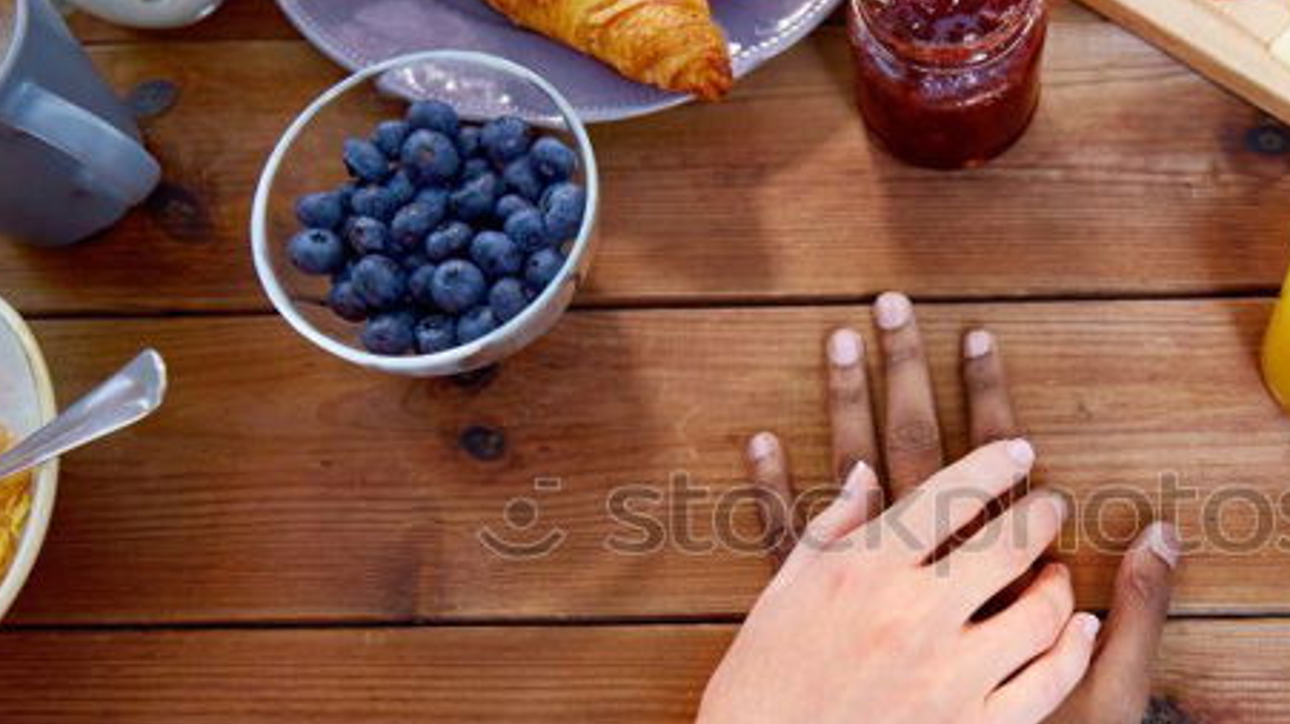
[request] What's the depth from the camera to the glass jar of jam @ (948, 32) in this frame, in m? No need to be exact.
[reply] 0.54 m
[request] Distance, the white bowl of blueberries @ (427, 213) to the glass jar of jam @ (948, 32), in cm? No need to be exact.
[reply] 17 cm
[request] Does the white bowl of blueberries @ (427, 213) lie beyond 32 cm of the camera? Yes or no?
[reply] yes
